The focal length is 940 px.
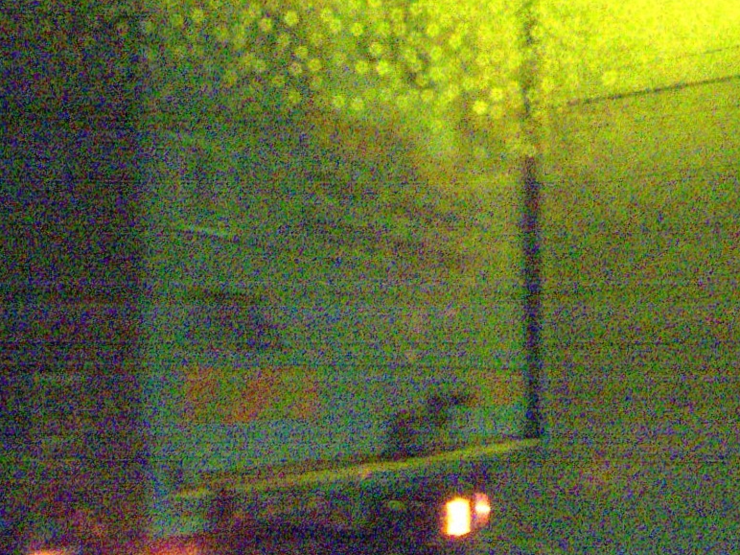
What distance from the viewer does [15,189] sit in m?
2.26

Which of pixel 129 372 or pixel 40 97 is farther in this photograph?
pixel 40 97

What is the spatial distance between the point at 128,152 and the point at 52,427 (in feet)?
2.05

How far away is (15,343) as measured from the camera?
7.28ft

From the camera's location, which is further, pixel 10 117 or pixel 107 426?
pixel 10 117

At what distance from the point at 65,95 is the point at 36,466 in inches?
32.2

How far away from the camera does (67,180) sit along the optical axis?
2139 mm

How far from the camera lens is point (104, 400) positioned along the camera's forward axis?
2.04 metres

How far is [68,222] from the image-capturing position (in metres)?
2.16

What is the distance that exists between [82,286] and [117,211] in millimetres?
191

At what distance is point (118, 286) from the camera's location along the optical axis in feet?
6.75

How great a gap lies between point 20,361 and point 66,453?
0.84ft

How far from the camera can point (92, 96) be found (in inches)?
83.1

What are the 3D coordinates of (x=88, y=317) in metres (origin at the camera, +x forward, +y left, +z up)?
(2.09, 0.63, -0.09)

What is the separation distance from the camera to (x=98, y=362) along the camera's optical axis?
2057 mm

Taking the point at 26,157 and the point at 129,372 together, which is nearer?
the point at 129,372

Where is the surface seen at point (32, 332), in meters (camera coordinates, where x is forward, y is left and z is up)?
(2.19, 0.80, -0.13)

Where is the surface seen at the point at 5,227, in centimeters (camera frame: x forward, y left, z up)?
(226, 88, 11)

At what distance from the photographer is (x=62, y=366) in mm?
2122

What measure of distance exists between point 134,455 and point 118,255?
0.42m

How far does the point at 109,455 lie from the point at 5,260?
56 cm
